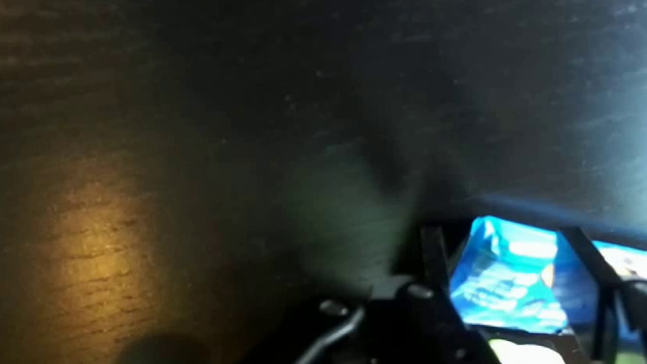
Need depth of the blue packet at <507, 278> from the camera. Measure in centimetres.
Estimated at 18.0 centimetres.
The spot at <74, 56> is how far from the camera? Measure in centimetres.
Roughly 13.1 centimetres.
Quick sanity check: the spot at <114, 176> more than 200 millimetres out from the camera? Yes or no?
No.
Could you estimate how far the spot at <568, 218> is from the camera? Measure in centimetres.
Looks like 19.1 centimetres.
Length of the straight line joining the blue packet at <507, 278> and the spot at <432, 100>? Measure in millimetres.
Close to 66 millimetres.
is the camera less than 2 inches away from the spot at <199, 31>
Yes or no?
No.
